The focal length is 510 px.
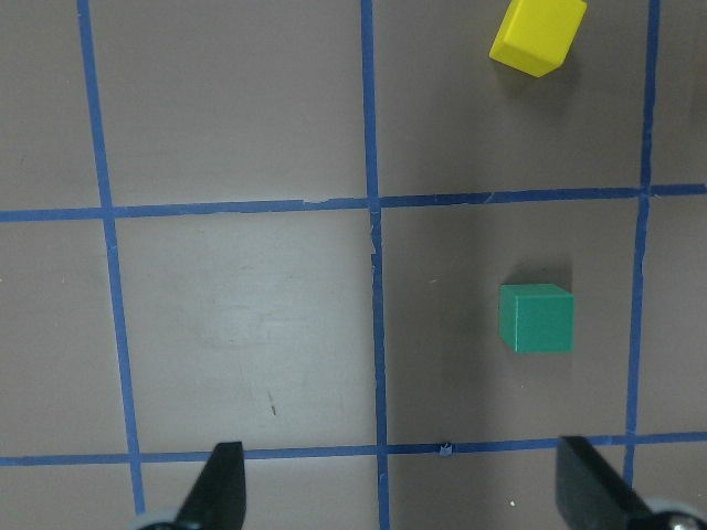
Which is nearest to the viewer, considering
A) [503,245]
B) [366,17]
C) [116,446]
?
[366,17]

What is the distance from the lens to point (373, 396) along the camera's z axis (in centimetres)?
48.8

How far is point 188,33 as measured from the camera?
434 mm

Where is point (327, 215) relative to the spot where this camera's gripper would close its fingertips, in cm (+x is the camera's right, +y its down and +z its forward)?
(-3.8, -10.3, 30.0)

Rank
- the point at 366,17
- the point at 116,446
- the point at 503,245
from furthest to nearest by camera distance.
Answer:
1. the point at 116,446
2. the point at 503,245
3. the point at 366,17

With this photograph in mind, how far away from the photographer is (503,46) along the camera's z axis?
401mm

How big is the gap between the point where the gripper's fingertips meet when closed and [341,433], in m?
0.351

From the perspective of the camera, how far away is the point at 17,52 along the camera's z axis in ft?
1.430

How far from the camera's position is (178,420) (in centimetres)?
49.2

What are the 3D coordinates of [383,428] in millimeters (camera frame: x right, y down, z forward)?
(26, 156, 494)

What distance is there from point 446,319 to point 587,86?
0.780ft

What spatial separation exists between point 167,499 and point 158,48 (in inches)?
16.65

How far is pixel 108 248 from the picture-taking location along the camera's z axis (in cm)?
46.4

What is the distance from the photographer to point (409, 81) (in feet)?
1.448

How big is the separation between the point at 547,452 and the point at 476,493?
80 mm

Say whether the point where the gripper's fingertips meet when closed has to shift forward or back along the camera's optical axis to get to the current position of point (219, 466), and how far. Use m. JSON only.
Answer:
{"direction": "back", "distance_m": 0.030}

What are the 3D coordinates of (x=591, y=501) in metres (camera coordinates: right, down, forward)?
(0.056, 0.056, 0.122)

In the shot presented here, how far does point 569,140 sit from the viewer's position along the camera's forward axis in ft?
1.476

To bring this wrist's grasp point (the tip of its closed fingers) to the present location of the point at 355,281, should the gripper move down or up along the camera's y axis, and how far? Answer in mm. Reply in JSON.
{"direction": "up", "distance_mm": 45}

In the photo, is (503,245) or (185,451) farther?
(185,451)

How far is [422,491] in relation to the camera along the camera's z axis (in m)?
0.505

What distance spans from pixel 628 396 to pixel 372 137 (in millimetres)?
344

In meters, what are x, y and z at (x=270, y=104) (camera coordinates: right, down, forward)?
(-0.075, -0.141, 0.444)

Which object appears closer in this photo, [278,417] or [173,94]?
[173,94]

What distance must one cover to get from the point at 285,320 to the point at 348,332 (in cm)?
6.0

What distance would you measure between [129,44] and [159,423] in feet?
1.131

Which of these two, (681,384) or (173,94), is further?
(681,384)
